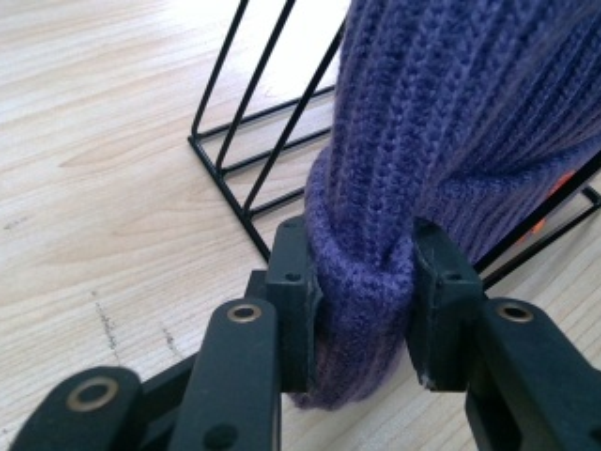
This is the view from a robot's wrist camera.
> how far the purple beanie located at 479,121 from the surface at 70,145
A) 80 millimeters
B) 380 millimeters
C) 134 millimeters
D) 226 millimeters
D) 226 millimeters
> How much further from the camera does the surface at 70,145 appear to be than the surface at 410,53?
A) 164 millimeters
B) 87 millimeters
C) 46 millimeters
A) 164 millimeters
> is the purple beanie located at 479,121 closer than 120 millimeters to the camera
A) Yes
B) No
A) Yes
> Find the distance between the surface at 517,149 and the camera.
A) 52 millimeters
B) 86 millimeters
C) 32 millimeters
B) 86 millimeters
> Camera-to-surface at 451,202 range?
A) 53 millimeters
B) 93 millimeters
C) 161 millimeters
B) 93 millimeters
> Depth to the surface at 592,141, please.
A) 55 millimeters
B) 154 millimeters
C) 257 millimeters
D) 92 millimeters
D) 92 millimeters
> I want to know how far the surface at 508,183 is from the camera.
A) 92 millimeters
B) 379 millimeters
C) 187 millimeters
A) 92 millimeters
